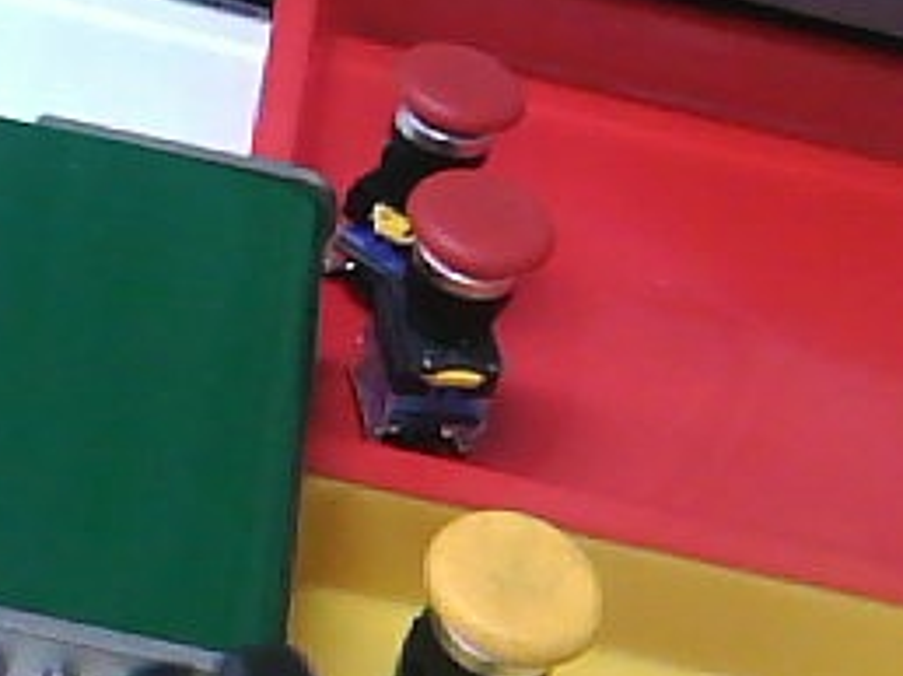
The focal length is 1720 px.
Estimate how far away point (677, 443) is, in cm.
50.0
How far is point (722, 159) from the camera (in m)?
0.604
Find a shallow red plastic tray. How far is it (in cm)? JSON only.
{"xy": [890, 327], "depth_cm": 55.6}
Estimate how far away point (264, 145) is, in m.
0.511
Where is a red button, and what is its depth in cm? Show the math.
Position in the image: (460, 85)
Opposite edges: (400, 89), (523, 89)
Size in the image = 523 - 400 = 123 px
Physical size ≈ 3.5 cm
Distance from the camera = focal length · physical size / size in the image = 1720 · 3.5 / 123 = 48.9 cm
